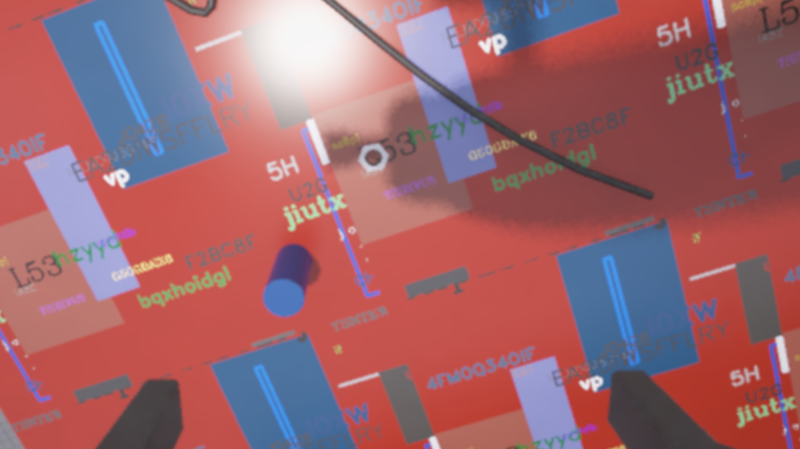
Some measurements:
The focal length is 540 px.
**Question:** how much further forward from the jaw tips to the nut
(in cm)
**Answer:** 27.7 cm

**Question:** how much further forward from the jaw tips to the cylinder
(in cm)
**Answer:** 22.9 cm

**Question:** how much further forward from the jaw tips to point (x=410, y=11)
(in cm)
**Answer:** 28.1 cm

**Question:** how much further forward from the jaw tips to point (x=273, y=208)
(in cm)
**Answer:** 28.8 cm

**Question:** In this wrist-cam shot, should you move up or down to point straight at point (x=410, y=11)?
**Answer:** Up

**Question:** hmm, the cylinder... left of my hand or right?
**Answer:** Left

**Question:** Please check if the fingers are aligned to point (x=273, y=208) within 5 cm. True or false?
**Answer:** False

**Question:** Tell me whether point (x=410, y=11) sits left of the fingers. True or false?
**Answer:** False

